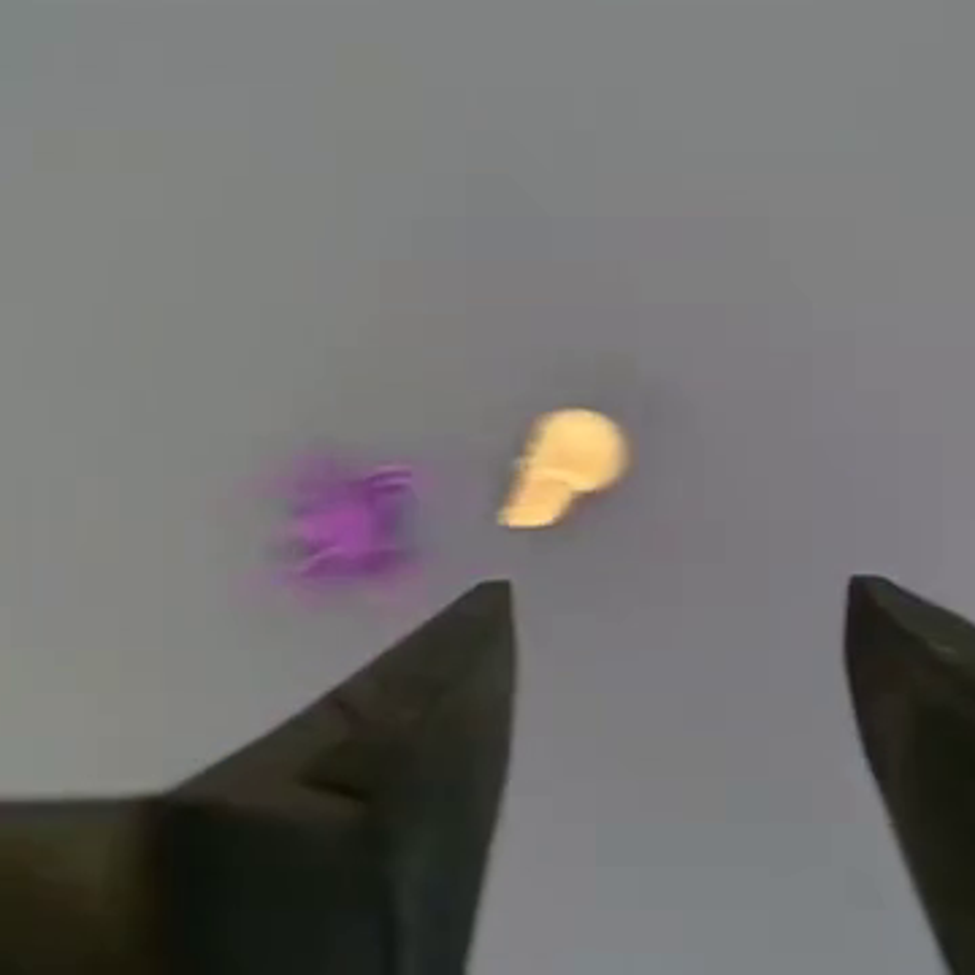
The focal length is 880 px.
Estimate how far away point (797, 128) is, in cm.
15.6
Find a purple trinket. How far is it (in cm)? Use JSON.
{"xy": [350, 515], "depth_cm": 16.0}
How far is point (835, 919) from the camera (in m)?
0.184
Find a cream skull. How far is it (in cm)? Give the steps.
Position in the image: (572, 464)
Edge pixels: (549, 525), (591, 410)
Span in the image = √((591 − 549)² + (525 − 410)²) = 122 px
Real span ≈ 2.2 cm
Depth = focal length × real span ÷ span in the image = 880 × 2.2 ÷ 122 = 15.9 cm
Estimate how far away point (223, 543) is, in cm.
15.9
